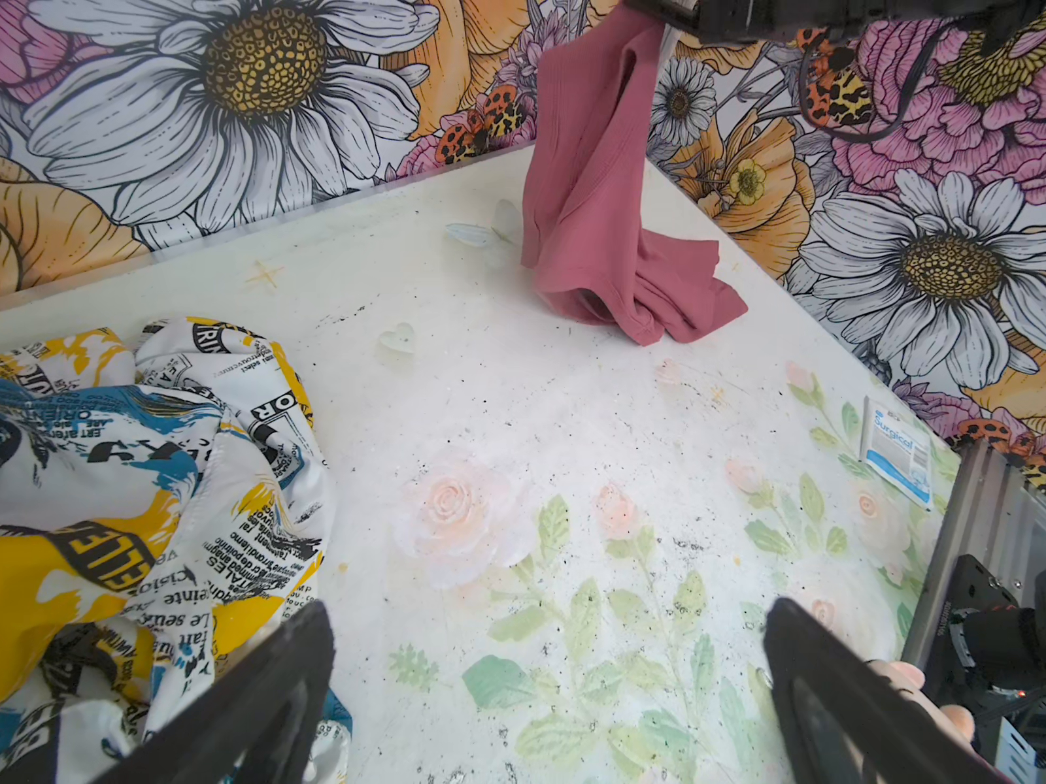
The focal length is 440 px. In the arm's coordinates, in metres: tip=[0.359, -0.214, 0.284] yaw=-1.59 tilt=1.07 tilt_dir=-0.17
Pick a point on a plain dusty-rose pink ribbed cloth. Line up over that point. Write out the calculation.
Plain dusty-rose pink ribbed cloth: pixel (630, 295)
Going straight down, the gripper lands at: (447, 672)
Gap right in the image ≈ 0.136 m
Gap up in the image ≈ 0.297 m
Image right, in the arm's axes = (cos(yaw), sin(yaw)) = (cos(-1.59), sin(-1.59)) = (-0.019, -1.000)
Image up, in the arm's axes = (-sin(yaw), cos(yaw)) = (1.000, -0.019)
Move = gap right × image right + gap up × image up = 0.136 × (-0.019, -1.000) + 0.297 × (1.000, -0.019) = (0.294, -0.142) m
New position = tip + move = (0.359, -0.214) + (0.294, -0.142) = (0.653, -0.356) m
Length of the move = √(0.294² + (-0.142)²) = 0.326 m
Lined up before moving (within 0.02 m)? 0.326 ≥ 0.02, so no
